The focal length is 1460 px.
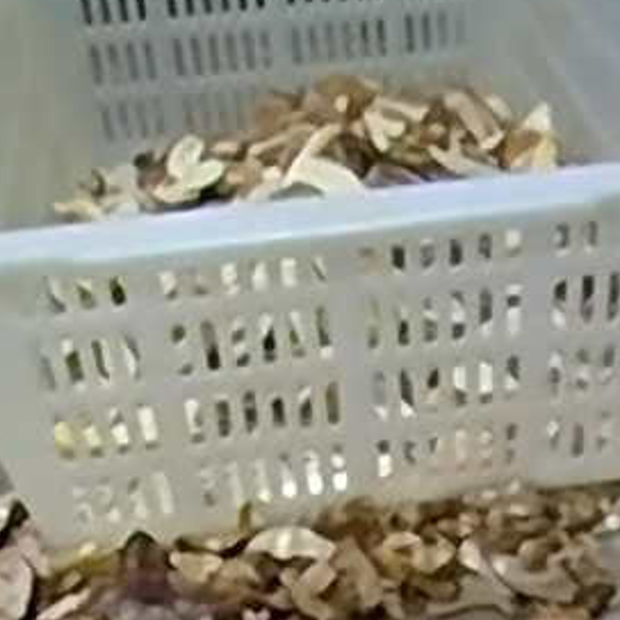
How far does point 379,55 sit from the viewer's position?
1.135 meters

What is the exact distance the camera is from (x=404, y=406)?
26.83 inches

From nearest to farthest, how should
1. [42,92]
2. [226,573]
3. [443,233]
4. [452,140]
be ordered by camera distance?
[443,233] < [226,573] < [452,140] < [42,92]

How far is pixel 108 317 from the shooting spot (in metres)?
0.624

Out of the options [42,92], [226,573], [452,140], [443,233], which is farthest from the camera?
[42,92]

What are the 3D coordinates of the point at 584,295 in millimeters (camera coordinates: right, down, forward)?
(122, -7, 643)

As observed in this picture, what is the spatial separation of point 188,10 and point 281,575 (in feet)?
1.871

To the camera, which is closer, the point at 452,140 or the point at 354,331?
the point at 354,331

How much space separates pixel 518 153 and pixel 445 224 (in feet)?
0.972

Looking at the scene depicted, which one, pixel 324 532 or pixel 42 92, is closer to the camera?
pixel 324 532

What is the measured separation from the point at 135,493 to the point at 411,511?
0.130m

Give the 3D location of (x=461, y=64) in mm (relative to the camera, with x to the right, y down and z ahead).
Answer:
(117, -188, 1135)

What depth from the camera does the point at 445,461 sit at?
2.295 ft

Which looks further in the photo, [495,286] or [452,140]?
[452,140]

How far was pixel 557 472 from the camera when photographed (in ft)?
2.340

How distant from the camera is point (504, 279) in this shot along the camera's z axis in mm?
633

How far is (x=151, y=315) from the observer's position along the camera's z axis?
62.5 centimetres

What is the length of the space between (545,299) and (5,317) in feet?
0.753

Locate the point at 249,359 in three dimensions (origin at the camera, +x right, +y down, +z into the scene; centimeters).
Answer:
(-2.6, 2.2, 64.8)

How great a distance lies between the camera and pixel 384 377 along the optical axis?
66.6 cm

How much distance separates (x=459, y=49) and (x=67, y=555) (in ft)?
1.934

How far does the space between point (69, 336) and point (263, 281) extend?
8.5cm

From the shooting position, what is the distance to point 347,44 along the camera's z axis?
113.0 centimetres
